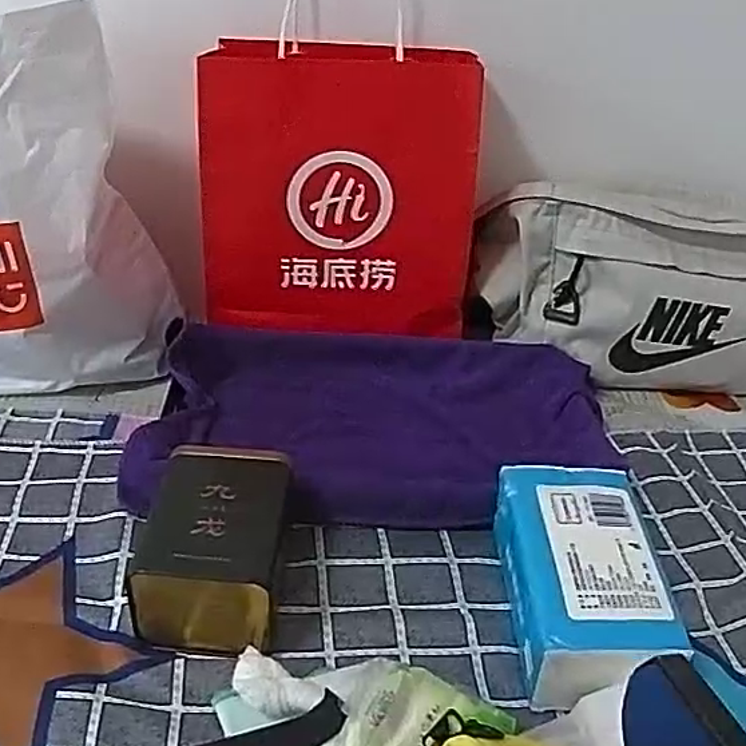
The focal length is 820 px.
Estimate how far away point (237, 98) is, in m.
0.61
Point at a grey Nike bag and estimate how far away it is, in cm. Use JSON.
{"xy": [677, 289], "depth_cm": 67.9}
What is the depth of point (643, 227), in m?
0.67
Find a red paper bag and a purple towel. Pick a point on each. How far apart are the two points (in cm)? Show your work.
Red paper bag: pixel (334, 155), depth ≈ 63.5 cm
Purple towel: pixel (393, 433), depth ≈ 65.2 cm
Difference across the image ≈ 22.8 cm
Depth difference = 65.2 - 63.5 = 1.7 cm
Straight-line distance = √(difference across the image² + depth difference²) = √(22.8² + 1.7²) = 22.9 cm
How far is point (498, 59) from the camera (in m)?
0.71
